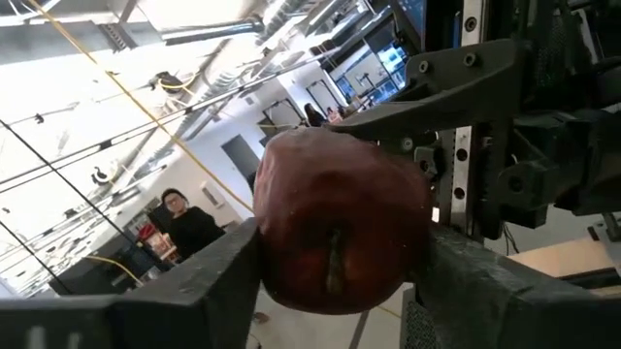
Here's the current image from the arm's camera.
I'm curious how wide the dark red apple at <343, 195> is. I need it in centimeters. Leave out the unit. 5.1
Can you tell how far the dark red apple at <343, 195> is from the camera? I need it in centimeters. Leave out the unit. 8.5
